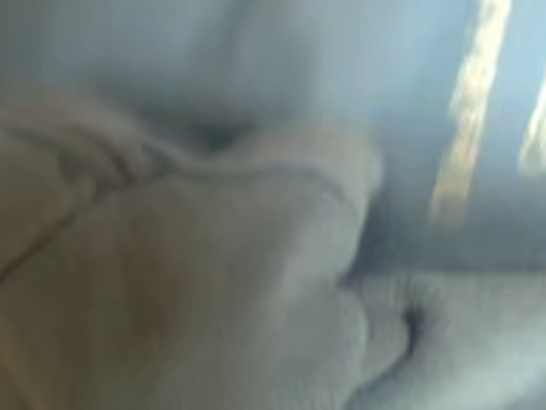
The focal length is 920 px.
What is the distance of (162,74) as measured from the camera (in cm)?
20.1

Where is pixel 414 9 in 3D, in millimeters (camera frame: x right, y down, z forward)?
(29, -41, 199)

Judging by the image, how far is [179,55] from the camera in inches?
7.88

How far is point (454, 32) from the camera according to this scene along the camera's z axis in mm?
201

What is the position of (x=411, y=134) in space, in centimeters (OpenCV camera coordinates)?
(2.9, -1.6, 20.6)

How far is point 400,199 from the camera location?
21.0 centimetres

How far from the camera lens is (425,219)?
0.211m

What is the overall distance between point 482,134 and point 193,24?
0.220 feet

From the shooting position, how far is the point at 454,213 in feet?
0.693

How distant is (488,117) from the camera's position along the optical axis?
20.6 centimetres

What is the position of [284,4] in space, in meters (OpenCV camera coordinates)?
(0.002, -0.043, 0.197)

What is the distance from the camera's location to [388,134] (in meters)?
0.205

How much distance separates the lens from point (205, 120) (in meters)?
0.202
